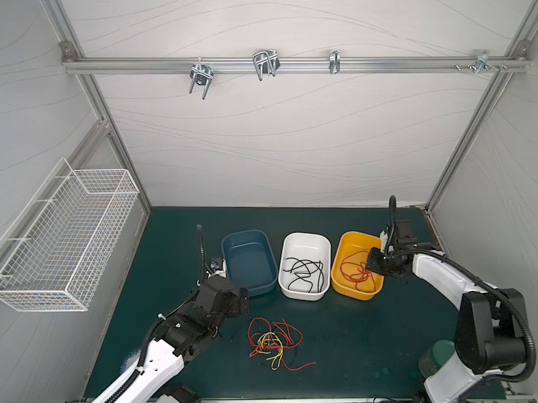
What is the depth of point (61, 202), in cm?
72.9
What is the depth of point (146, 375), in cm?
47.5
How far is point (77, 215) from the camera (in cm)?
76.7
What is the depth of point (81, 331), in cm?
84.3
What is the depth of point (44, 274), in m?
0.658
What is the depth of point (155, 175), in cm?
113.8
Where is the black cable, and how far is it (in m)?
(303, 269), 1.042 m
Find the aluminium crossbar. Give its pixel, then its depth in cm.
(280, 63), 79.3 cm
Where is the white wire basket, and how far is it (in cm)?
(58, 251), 69.7 cm
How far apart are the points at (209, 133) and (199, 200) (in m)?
0.314
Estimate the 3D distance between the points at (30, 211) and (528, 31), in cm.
129.9
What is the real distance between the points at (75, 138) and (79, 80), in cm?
16.7
